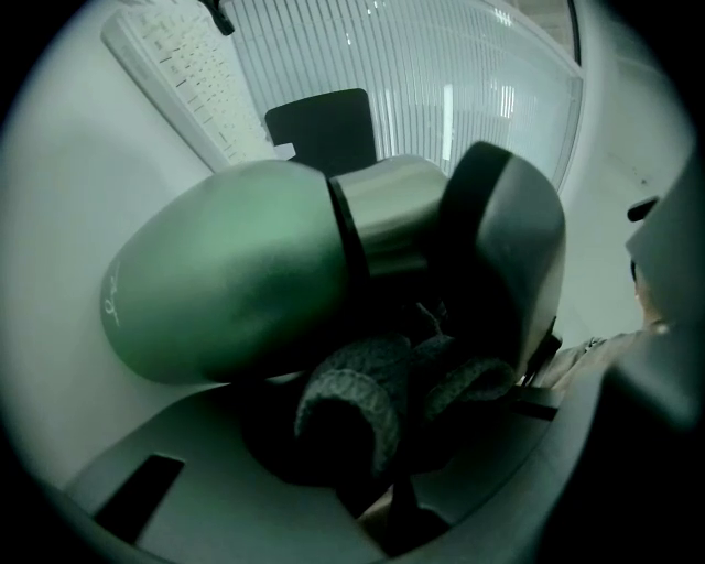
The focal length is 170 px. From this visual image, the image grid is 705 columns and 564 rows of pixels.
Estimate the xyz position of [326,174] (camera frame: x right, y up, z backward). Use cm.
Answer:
(-6.3, 27.1, -38.7)

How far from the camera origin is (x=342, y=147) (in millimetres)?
344

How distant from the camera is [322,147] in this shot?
335mm

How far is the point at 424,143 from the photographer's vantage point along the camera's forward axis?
0.410 meters

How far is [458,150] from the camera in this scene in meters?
0.433

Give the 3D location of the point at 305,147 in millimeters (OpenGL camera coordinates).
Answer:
(-107, 314, -327)

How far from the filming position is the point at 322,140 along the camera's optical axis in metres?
0.324

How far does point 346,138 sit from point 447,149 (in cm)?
36.4

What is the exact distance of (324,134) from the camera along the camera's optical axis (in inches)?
12.41

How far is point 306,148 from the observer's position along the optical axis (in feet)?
1.082

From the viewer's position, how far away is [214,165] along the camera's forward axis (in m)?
0.109

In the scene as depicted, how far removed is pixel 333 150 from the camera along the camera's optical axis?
13.65 inches

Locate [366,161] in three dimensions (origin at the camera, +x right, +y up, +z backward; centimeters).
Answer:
(4.0, 30.8, -38.2)
